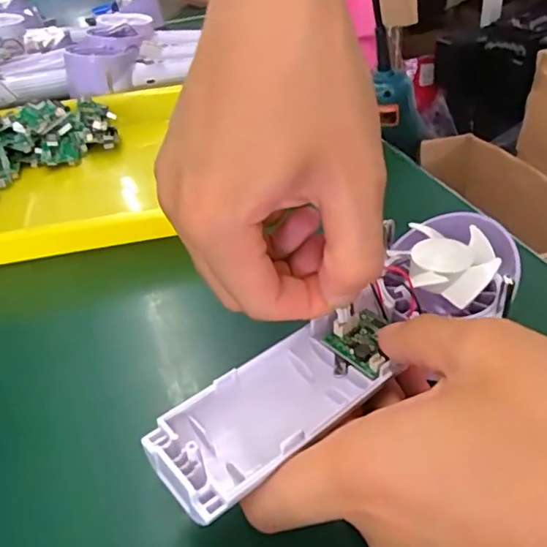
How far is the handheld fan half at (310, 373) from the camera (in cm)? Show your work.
Opposite edges: (161, 480), (509, 232)
Physical size ≈ 17.2 cm
Size in the image = √((509 − 161)² + (480 − 232)²) = 427 px
Focal length ≈ 550 px
Depth = focal length × physical size / size in the image = 550 × 17.2 / 427 = 22.2 cm
